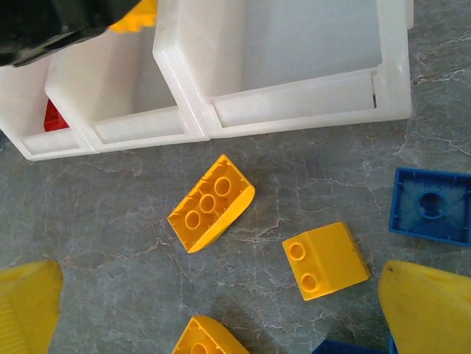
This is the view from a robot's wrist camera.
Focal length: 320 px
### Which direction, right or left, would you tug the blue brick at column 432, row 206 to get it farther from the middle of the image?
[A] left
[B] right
[B] right

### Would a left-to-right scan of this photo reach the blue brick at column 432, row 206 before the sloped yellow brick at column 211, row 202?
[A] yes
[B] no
[B] no

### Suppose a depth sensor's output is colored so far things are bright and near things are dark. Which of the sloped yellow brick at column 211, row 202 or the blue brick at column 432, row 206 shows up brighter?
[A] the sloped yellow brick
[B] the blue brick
[A] the sloped yellow brick

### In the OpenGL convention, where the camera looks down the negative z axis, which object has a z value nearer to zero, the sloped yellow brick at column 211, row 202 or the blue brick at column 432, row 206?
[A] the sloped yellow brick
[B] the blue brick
[B] the blue brick

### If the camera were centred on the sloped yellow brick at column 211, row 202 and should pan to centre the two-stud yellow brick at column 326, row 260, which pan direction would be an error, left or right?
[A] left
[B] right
[A] left

